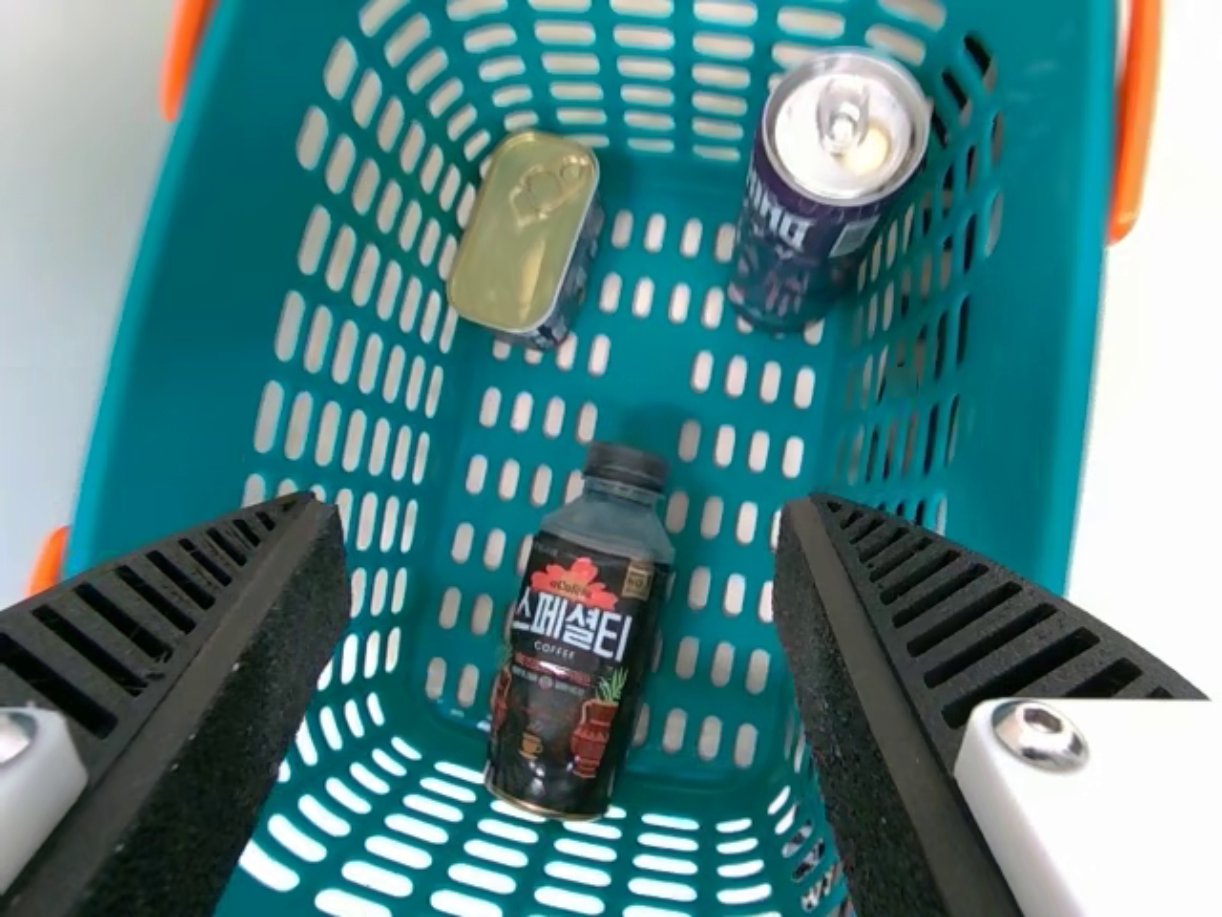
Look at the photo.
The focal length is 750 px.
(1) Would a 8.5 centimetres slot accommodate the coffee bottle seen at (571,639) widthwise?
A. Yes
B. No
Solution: A
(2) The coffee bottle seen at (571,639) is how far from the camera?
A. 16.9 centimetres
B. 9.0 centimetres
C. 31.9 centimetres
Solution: C
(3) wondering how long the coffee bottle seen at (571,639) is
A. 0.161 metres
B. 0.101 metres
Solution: A
